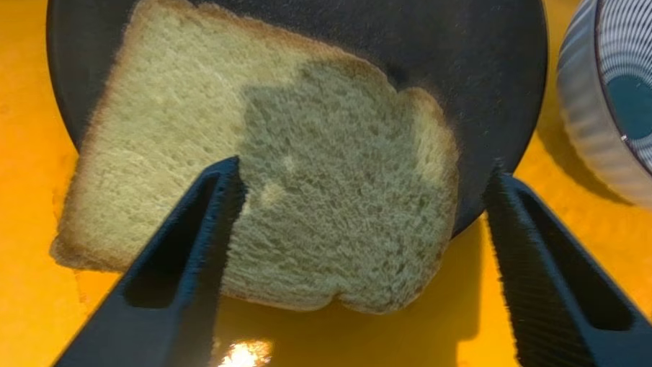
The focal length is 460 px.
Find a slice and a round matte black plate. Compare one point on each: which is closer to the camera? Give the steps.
Slice: pixel (225, 88), depth ≈ 16.4 cm
Round matte black plate: pixel (427, 5), depth ≈ 19.4 cm
Compare the depths: 16.4 < 19.4
Closer to the camera: slice
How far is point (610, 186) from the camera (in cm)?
17.9
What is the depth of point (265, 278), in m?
0.158
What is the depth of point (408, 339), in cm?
19.5
